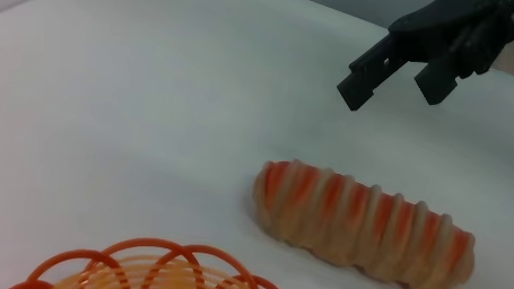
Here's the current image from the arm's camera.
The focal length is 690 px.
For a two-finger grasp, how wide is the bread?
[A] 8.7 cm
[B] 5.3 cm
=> [B]
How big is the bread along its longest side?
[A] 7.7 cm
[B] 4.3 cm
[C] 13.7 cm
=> [C]
